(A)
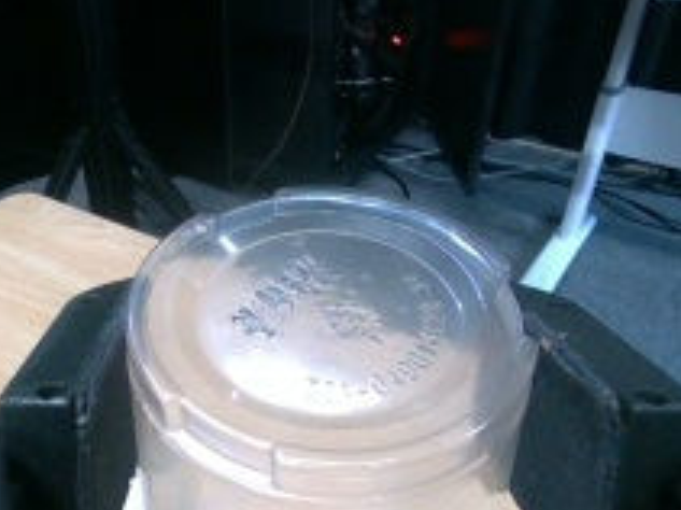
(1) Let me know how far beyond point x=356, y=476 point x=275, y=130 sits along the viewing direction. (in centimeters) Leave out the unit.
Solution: 154
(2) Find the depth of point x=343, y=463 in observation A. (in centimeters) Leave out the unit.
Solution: 7
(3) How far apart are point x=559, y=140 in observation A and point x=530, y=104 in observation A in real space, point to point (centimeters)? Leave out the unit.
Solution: 14
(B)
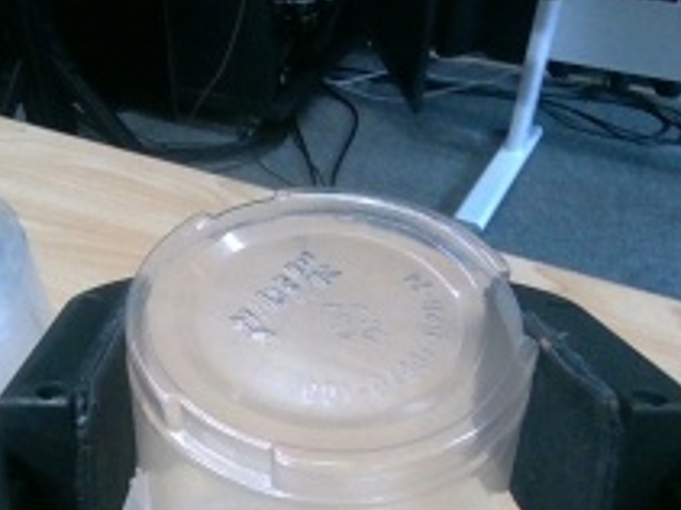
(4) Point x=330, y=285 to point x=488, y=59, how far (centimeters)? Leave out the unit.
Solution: 226
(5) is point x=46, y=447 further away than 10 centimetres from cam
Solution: No
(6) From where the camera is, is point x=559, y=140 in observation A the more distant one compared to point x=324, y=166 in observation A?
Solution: Yes
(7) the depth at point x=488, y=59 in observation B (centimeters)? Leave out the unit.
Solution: 223
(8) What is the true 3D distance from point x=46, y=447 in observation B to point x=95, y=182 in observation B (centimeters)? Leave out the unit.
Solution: 49
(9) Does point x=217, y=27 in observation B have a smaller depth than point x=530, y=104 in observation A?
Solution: Yes
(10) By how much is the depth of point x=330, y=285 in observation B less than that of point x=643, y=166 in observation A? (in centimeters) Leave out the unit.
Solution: 199
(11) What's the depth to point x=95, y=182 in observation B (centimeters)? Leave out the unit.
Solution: 53
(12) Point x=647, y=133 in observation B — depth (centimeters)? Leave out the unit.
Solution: 189
